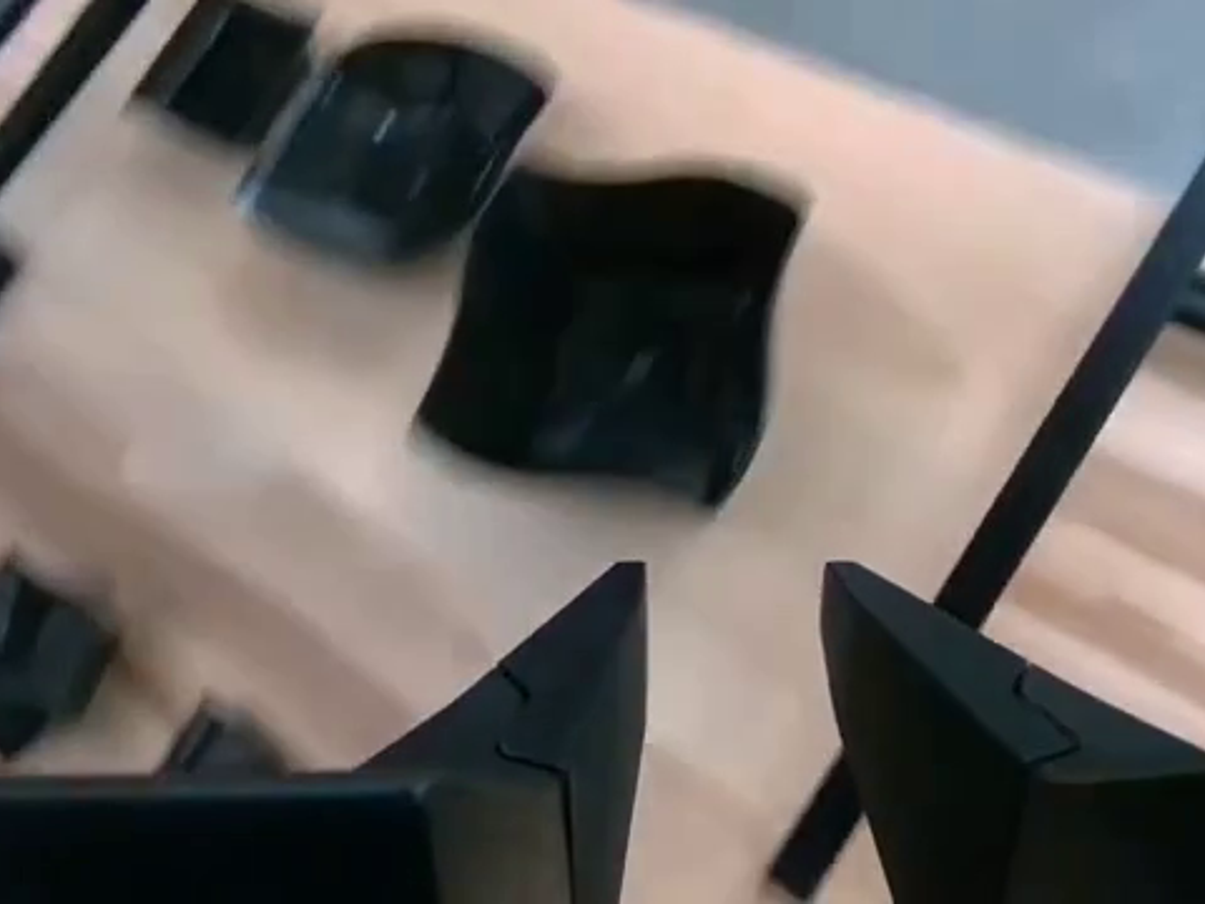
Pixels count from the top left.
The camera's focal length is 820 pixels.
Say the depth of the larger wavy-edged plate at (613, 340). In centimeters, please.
22.3 centimeters.
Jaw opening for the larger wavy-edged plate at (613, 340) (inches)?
3.2 inches or so.
